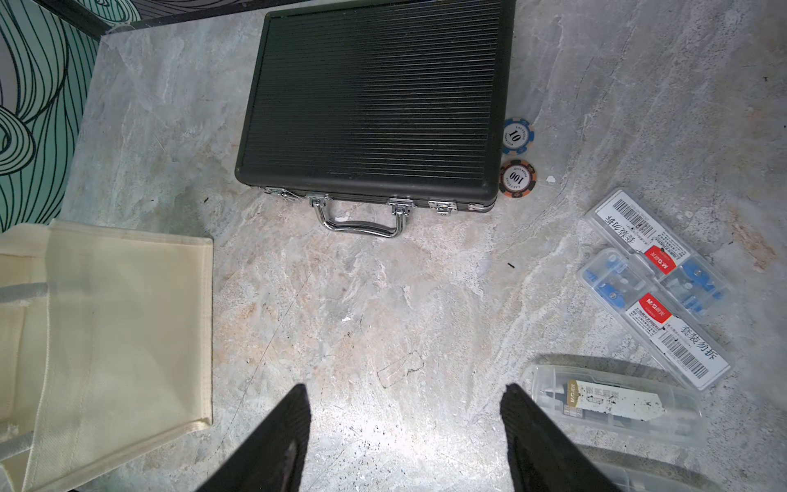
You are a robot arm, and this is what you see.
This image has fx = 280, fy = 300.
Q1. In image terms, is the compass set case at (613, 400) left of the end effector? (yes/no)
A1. no

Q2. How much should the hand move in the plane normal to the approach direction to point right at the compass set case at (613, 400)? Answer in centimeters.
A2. right by 19.9 centimeters and down by 14.9 centimeters

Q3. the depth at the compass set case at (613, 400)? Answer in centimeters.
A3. 25.7 centimeters

